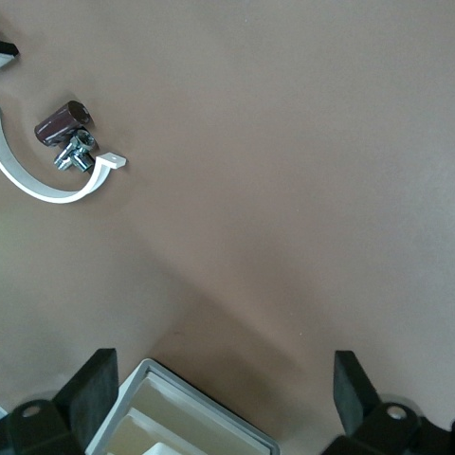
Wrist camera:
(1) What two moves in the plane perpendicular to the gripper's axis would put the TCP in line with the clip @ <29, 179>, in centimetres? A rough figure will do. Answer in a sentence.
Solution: The gripper is lined up with the clip @ <29, 179> once it moves 28 cm left and 10 cm up.
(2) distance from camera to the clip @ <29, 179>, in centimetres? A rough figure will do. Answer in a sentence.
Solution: The clip @ <29, 179> lies at roughly 48 cm from the camera.
